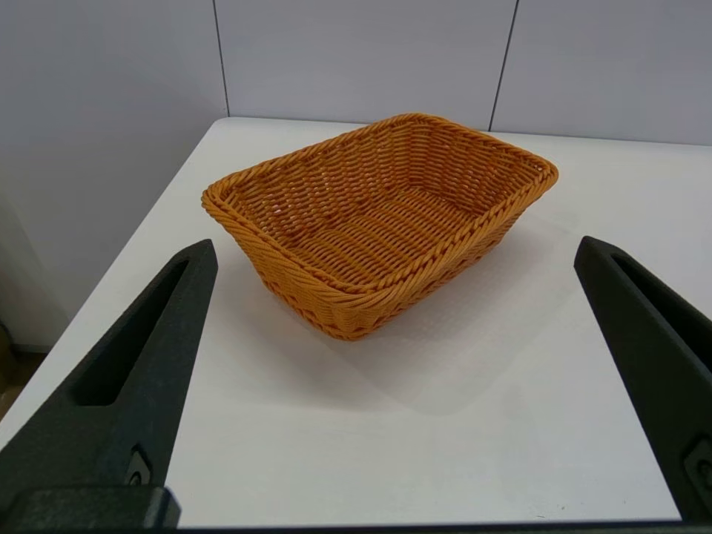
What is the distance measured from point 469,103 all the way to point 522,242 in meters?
0.306

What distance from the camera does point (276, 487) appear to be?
11.46 inches

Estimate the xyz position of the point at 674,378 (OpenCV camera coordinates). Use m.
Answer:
(0.057, 0.020, 0.084)

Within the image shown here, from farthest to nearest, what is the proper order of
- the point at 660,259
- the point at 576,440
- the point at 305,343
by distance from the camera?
the point at 660,259
the point at 305,343
the point at 576,440

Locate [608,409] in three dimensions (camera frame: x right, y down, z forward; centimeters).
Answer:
(18.7, 10.5, 34.6)

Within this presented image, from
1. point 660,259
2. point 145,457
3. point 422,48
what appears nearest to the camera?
point 145,457

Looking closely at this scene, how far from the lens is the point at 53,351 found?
358 millimetres

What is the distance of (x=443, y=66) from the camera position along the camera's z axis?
0.685 m

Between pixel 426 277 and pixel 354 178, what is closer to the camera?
pixel 426 277

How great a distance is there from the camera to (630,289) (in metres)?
0.099

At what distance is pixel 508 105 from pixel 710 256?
0.351 meters

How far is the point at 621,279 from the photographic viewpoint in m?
0.103

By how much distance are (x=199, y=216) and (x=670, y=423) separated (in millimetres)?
495

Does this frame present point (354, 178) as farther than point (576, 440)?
Yes

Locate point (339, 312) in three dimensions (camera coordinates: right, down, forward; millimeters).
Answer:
(-11, 31, 330)

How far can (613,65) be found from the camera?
67.2 centimetres

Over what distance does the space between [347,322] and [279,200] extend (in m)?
0.153

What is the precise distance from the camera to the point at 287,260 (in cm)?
33.0

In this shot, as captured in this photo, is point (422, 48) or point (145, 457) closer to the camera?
point (145, 457)

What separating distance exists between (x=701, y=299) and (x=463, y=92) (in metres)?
0.427

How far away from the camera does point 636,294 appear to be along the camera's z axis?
9.7 centimetres

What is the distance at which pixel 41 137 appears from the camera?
800 mm

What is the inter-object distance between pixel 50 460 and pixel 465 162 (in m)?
0.508
